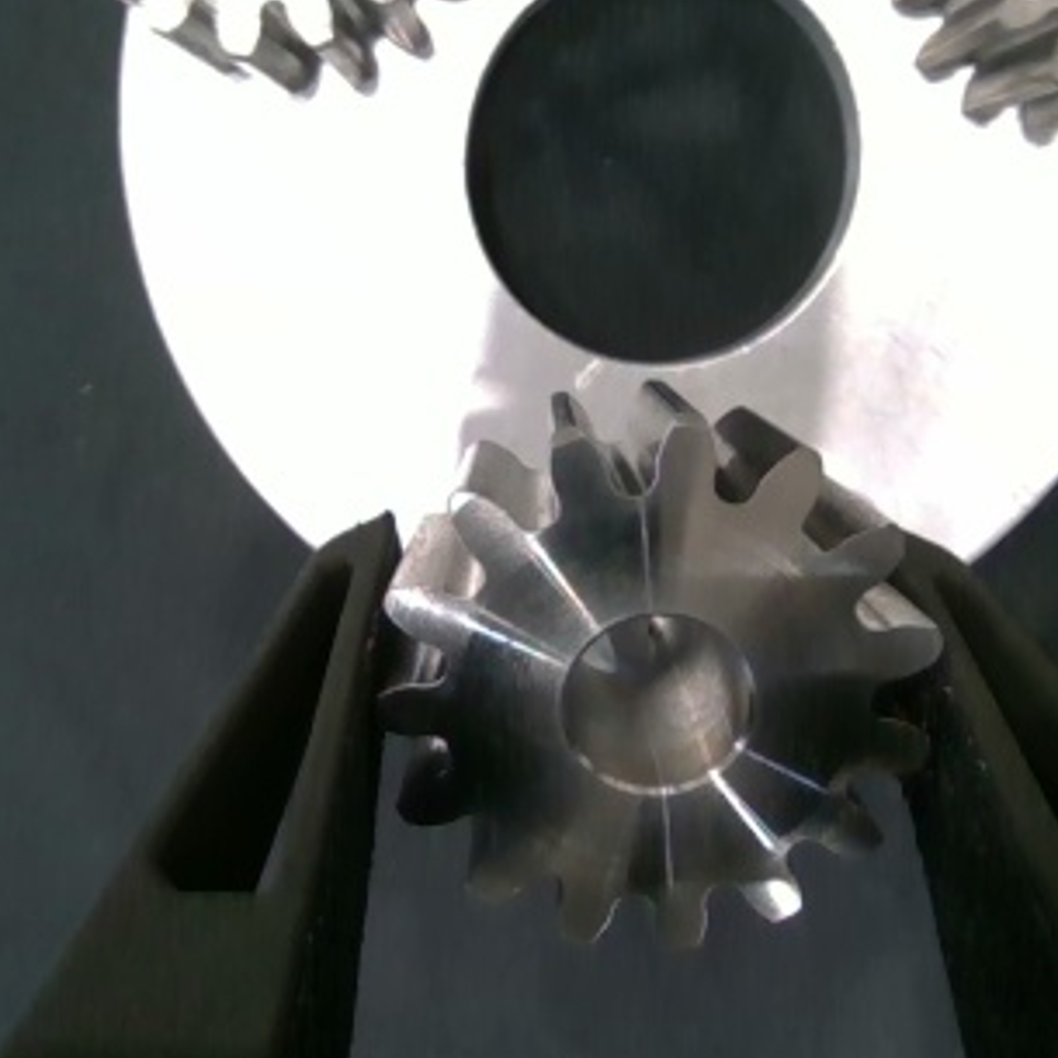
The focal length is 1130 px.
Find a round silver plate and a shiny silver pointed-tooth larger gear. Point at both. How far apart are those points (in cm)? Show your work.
Round silver plate: at (365, 355), depth ≈ 15.3 cm
Shiny silver pointed-tooth larger gear: at (657, 653), depth ≈ 9.9 cm
Gap in the image plane ≈ 5.1 cm
Depth gap = 15.3 - 9.9 = 5.4 cm
Distance = √(gap in the image plane² + depth gap²) = √(5.1² + 5.4²) = 7.4 cm
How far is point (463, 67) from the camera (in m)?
0.145
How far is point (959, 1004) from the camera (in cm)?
9.6
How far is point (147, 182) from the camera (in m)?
0.145
